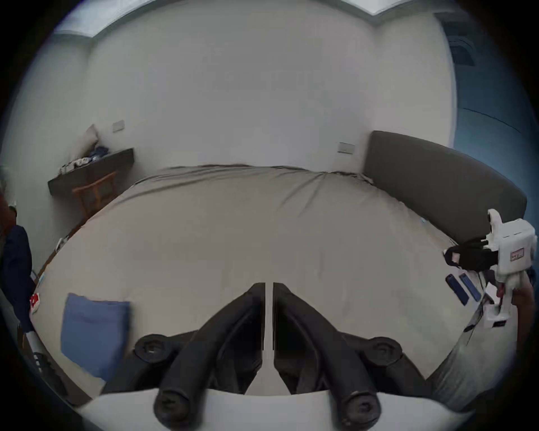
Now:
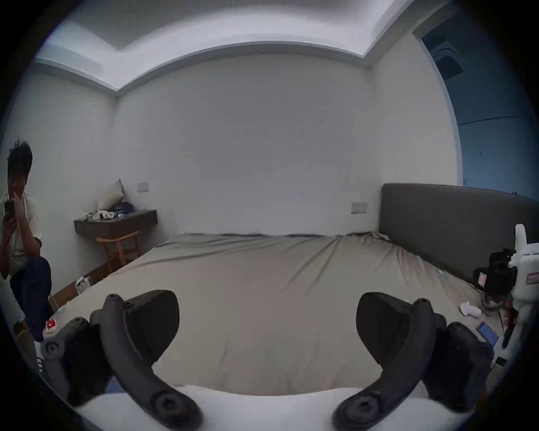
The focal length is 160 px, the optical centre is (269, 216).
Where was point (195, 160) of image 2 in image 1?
[177, 89]
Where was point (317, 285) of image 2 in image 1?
[309, 209]
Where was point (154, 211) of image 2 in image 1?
[131, 149]
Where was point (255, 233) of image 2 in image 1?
[238, 164]
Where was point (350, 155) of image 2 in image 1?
[342, 97]
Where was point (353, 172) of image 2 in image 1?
[344, 113]
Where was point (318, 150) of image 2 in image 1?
[311, 86]
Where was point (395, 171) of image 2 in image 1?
[385, 122]
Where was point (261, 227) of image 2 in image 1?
[245, 158]
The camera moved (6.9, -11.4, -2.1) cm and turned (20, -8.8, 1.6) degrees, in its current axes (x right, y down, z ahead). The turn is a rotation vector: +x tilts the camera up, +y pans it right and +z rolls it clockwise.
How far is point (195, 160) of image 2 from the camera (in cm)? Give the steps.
Same point in image 1: (177, 89)
Lens distortion: too large to triangulate
Estimated depth: about 129.6 cm
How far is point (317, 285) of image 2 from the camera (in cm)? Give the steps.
Same point in image 1: (309, 209)
Lens distortion: too large to triangulate
Estimated depth: about 65.7 cm
